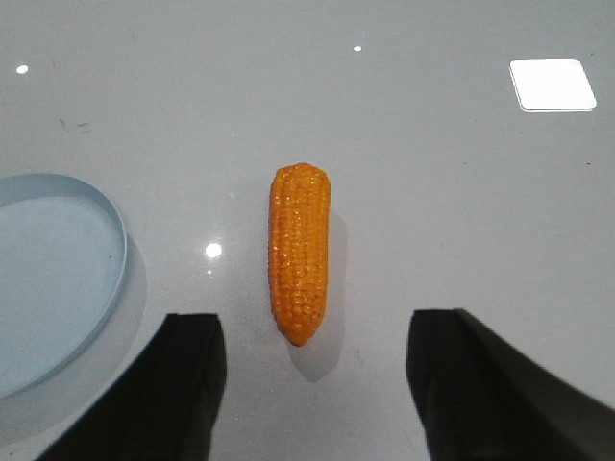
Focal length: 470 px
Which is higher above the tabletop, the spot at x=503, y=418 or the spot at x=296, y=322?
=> spot at x=503, y=418
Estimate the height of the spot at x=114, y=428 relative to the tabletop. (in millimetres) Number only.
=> 233
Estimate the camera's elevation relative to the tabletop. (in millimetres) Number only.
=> 314
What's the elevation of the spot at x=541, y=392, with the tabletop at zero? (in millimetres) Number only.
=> 231
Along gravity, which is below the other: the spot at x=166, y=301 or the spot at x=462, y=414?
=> spot at x=166, y=301
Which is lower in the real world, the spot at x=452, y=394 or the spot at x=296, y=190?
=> spot at x=296, y=190
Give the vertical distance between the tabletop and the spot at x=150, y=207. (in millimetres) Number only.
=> 0
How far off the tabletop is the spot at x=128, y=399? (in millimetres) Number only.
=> 228
